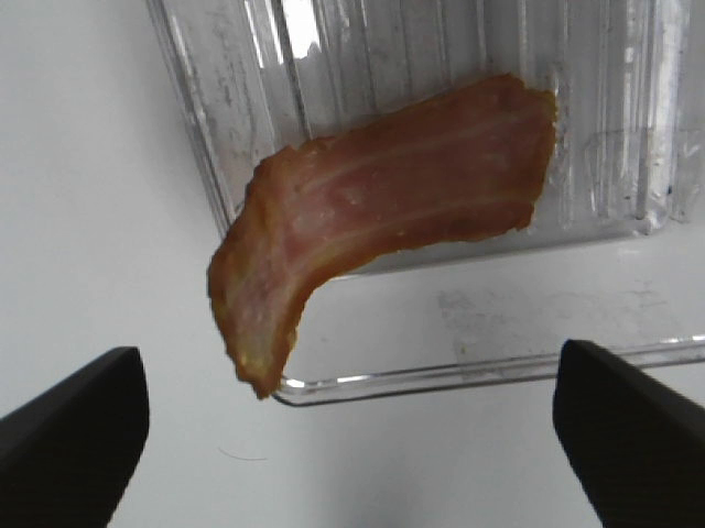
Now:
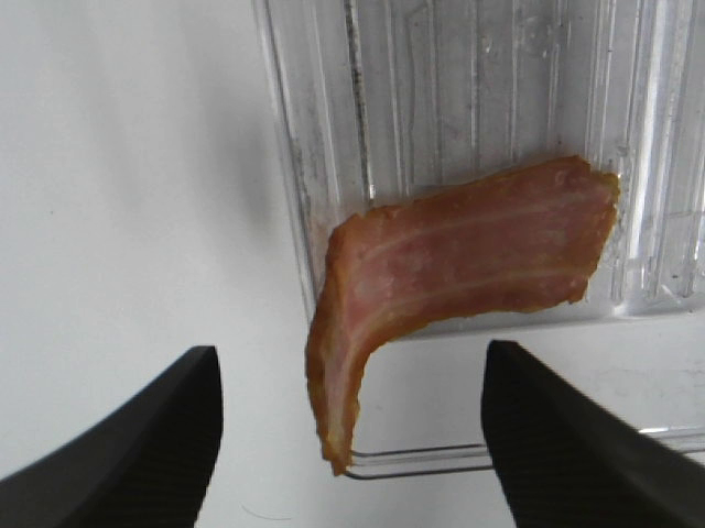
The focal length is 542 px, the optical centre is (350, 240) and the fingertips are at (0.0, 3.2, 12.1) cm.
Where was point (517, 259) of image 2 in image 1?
[459, 186]
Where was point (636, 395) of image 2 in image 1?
[579, 317]
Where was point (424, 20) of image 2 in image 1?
out of view
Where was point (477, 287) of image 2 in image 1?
[421, 217]
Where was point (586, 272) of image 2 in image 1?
[531, 196]
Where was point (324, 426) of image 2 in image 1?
[234, 347]
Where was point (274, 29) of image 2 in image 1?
out of view
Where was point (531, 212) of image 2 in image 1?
[469, 136]
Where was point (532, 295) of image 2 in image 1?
[479, 223]
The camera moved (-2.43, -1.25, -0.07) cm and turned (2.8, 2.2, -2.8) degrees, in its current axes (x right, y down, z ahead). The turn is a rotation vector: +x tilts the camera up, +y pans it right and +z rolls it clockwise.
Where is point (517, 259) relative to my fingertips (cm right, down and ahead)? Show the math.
Same point in image 1: (459, 186)
Lens distortion: small
With the camera's turn undone = (459, 186) rotated by (-2.8, -2.2, 2.8) degrees = (439, 218)
Shift in x = 439 - 517 = -78 px
Pixels from centre = 439 - 350 = 89 px
Depth = (focal length * move right - pixels from centre * move ahead) / shift = (542 * (-2.43) - 89 * (-0.07)) / (-78) = (-1317.06 - (-6.23)) / (-78) = -1310.83 / (-78) = 16.8 cm
Right of the camera = (x - centre x) * depth / focal length = (517 - 350) * 16.8 / 542 = 5.2 cm
Down from the camera = (y - centre y) * depth / focal length = (259 - 240) * 16.8 / 542 = 0.6 cm
From the fingertips = (right, down, depth) - fingertips = (5.2, 0.6, 16.8) - (0.0, 3.2, 12.1) = (5.2, -2.6, 4.7) cm
Between the fingers? no
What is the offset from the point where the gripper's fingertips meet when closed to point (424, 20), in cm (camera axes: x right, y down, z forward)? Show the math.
Same point in image 1: out of view, so can't triangulate
Depth by eye ≈ 14.6 cm
Right of the camera = (x - centre x) * depth / focal length = (424 - 350) * 14.6 / 542 = 2.0 cm
Down from the camera = (y - centre y) * depth / focal length = (20 - 240) * 14.6 / 542 = -5.9 cm
From the fingertips = (right, down, depth) - fingertips = (2.0, -5.9, 14.6) - (0.0, 3.2, 12.1) = (2.0, -9.1, 2.5) cm
Between the fingers? no
